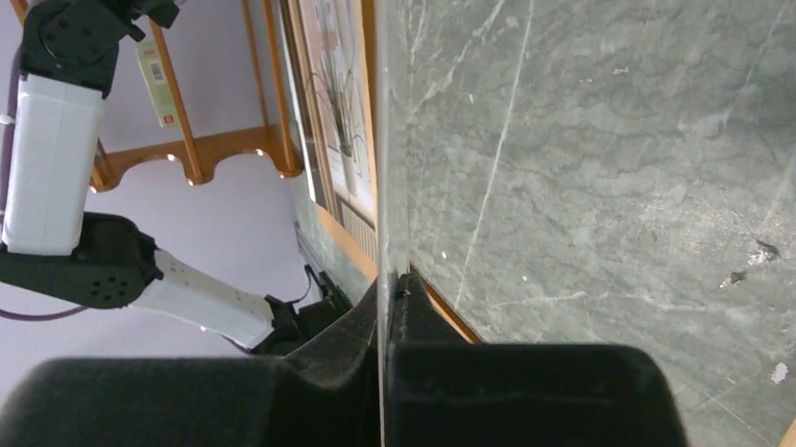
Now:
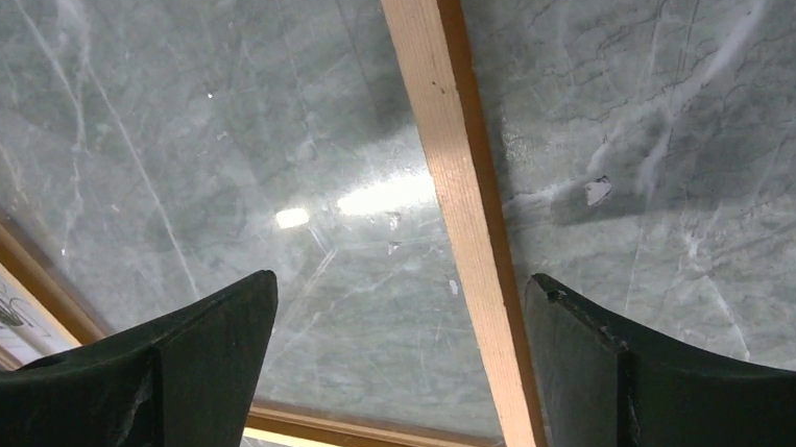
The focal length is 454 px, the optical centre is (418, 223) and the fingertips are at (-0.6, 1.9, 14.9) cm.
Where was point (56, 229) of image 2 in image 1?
[416, 95]
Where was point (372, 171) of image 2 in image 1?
[783, 186]
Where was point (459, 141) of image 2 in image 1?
out of view
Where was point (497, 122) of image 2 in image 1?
out of view
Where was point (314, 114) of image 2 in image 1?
[757, 87]
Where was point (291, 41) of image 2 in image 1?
out of view
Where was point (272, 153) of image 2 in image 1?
[664, 112]
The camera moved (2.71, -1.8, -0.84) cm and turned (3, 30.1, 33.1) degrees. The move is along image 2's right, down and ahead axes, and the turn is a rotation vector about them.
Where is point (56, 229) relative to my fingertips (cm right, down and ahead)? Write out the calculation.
Match in image 1: (416, 95)
Lens distortion: small, but there's too little parallax to triangulate reliably
Estimated depth ≈ 27.9 cm
Right of the camera ≈ -22.5 cm
Down from the camera ≈ 0.4 cm
Offset = (right, down, depth) - fingertips = (-22.5, 0.4, 27.9) - (-0.6, 1.9, 14.9) = (-21.9, -1.5, 13.0) cm
Between the fingers? no
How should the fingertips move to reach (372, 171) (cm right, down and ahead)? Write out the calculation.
Match in image 1: (783, 186)
Lens distortion: small
Without the rotation = (783, 186) rotated by (-3, -30.1, -33.1) degrees = (443, 120)
Disparity in x = 443 - 372 = 71 px
Pixels from centre = 443 - 418 = 25 px
Depth = (focal length × move right - pixels from centre × move ahead) / disparity = (454 × 2.71 - 25 × (-0.84)) / 71 = (1230.34 - (-21)) / 71 = 1251.34 / 71 = 17.6 cm
Right of the camera = (x - centre x) × depth / focal length = (372 - 418) × 17.6 / 454 = -1.8 cm
Down from the camera = (y - centre y) × depth / focal length = (171 - 223) × 17.6 / 454 = -2.0 cm
Offset = (right, down, depth) - fingertips = (-1.8, -2.0, 17.6) - (-0.6, 1.9, 14.9) = (-1.2, -3.9, 2.7) cm
Between the fingers? no
